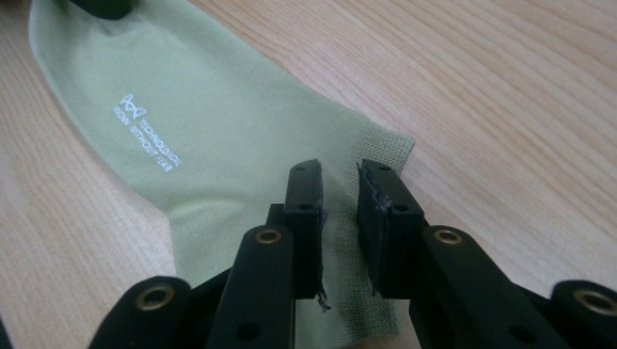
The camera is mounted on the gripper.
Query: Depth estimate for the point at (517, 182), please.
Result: It's 11.6 centimetres away.
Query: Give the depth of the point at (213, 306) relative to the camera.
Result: About 6.4 centimetres from the camera.
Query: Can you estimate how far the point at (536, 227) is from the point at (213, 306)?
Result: Roughly 10.9 centimetres in a straight line.
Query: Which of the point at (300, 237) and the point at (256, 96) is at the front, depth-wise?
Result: The point at (300, 237).
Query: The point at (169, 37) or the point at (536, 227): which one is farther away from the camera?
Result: It's the point at (169, 37).
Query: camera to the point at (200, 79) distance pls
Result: 12.3 centimetres.
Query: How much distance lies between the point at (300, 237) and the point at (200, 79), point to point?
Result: My estimate is 8.2 centimetres.
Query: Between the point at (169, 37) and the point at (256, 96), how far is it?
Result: Straight line: 5.4 centimetres.
